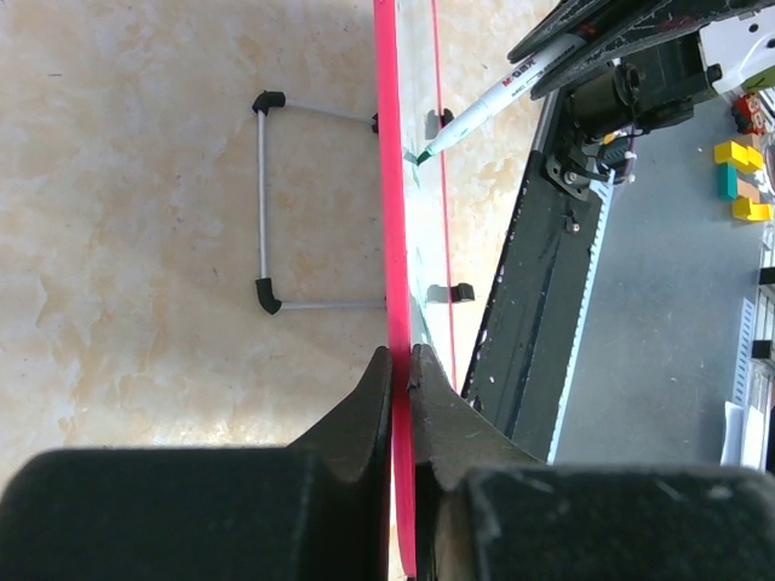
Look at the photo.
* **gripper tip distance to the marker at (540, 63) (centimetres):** 13.1
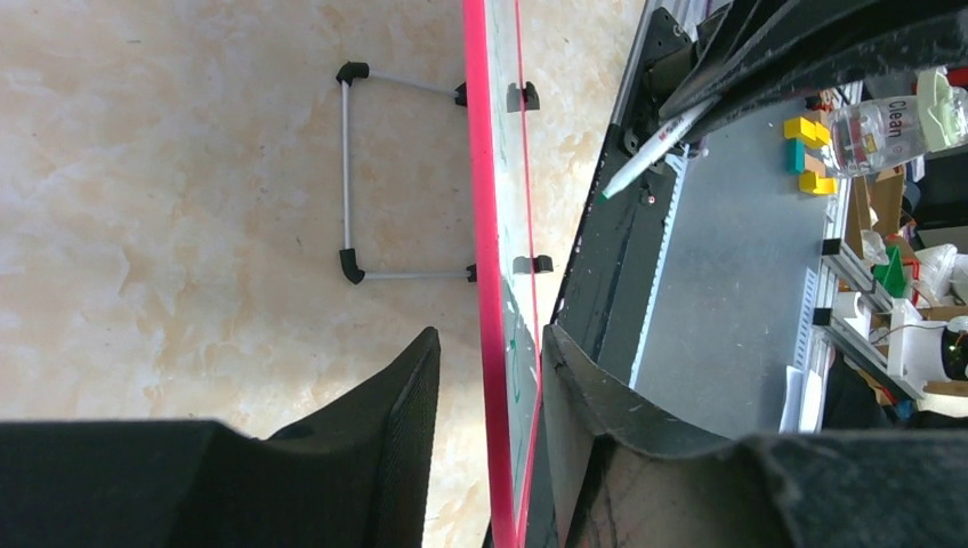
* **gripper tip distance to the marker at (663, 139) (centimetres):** 16.3
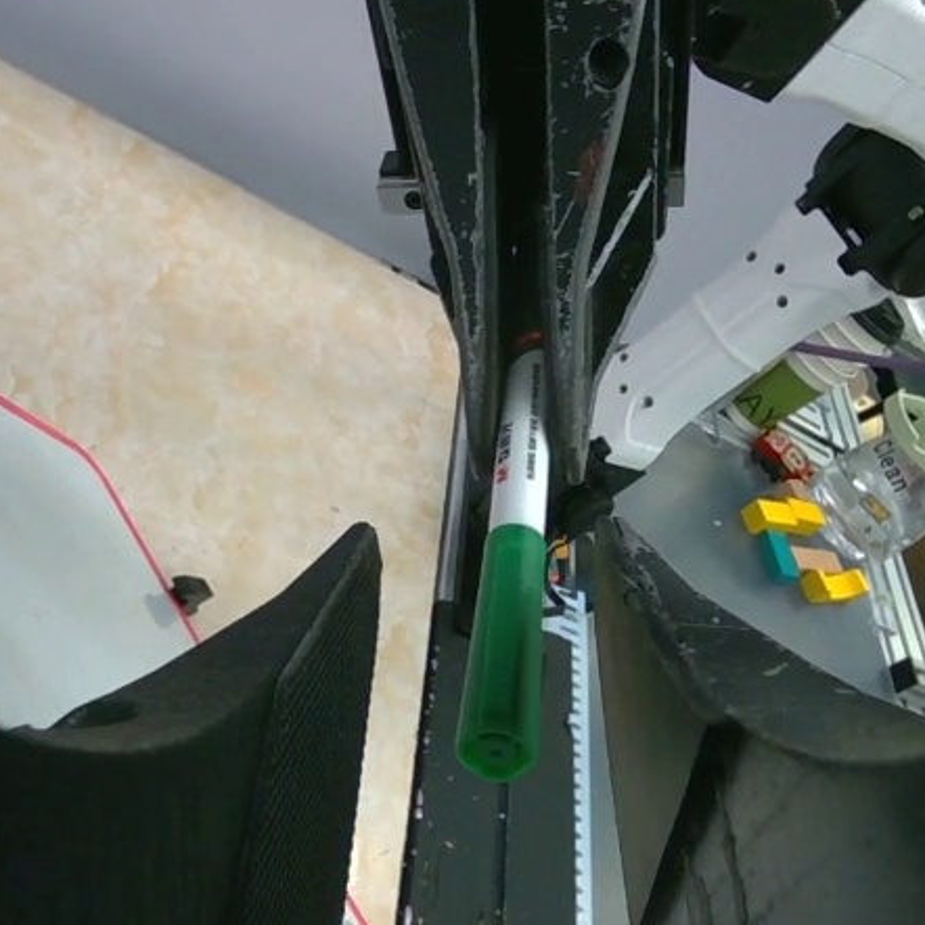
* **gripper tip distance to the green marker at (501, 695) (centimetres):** 2.5
